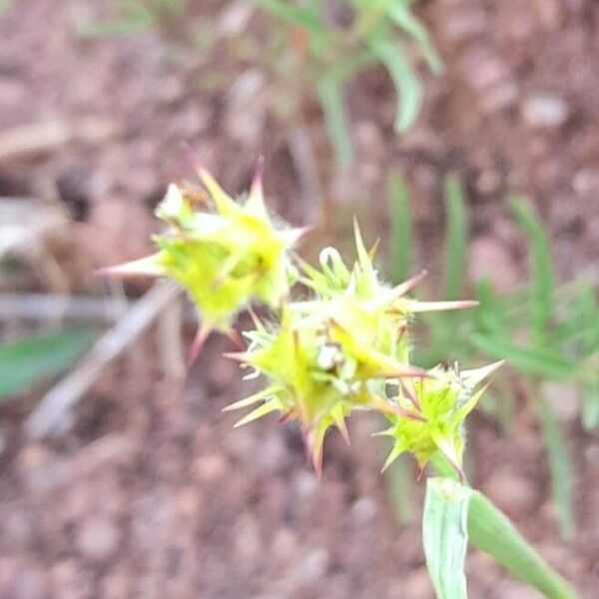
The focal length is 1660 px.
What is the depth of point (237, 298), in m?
0.077
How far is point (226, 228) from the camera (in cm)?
7.7
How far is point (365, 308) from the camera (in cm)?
7.8
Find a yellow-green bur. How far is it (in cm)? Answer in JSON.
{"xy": [435, 420], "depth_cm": 8.2}
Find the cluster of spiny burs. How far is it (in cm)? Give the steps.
Location: (314, 326)
Edges: (159, 207), (461, 440)
Apparent span = √((461 - 159)² + (440 - 207)²) = 381 px
Physical span ≈ 1.8 cm
Distance from the camera = focal length · physical span / apparent span = 1660 · 1.8 / 381 = 7.8 cm
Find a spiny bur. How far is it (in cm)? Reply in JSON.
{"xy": [220, 253], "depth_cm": 7.7}
